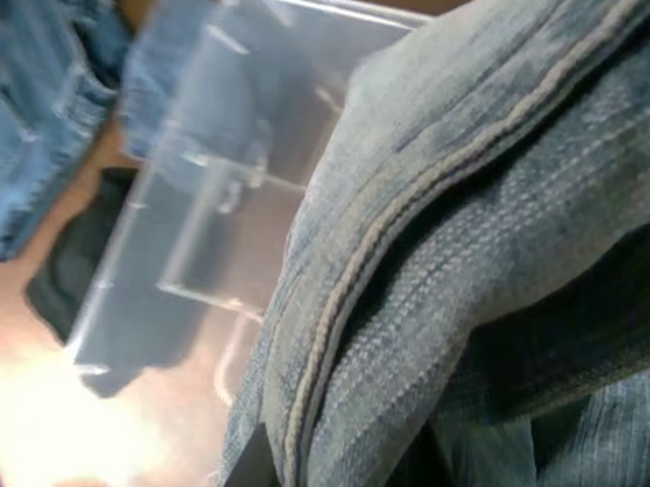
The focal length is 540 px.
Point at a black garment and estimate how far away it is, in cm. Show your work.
Position in the image: (58, 285)
Edge pixels: (44, 319), (107, 168)
Apparent size = sqrt((107 - 44)**2 + (319 - 168)**2) = 164 px
True size ~ 15.2 cm
Distance from the camera = focal length * true size / apparent size = 540 * 15.2 / 164 = 50.0 cm
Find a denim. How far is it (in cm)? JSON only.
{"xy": [13, 109], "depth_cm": 55.3}
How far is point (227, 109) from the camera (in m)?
0.33
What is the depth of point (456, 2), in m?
0.38
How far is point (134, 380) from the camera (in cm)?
47.0
